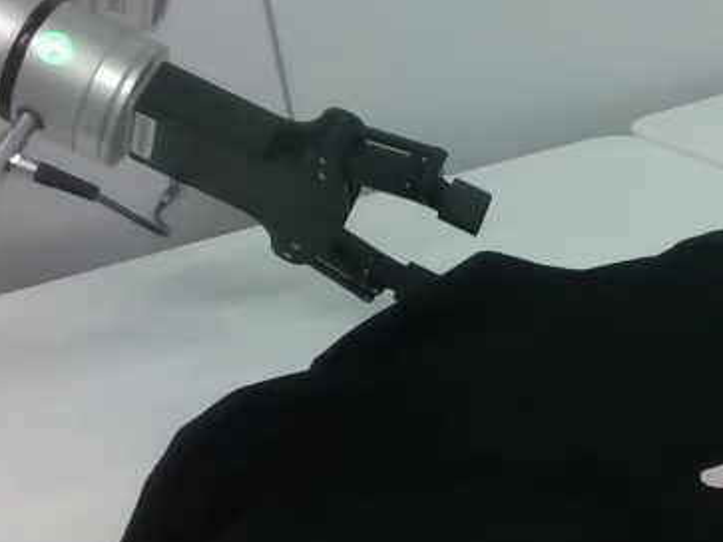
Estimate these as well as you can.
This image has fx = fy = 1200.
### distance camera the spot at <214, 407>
Close to 510 millimetres.

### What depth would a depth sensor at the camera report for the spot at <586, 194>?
Looks like 706 millimetres.

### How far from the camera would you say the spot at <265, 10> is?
It's roughly 790 millimetres from the lens.

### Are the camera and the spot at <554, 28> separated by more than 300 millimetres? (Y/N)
Y

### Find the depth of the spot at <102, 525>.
462 millimetres, roughly.

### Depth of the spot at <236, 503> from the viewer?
Approximately 438 millimetres.

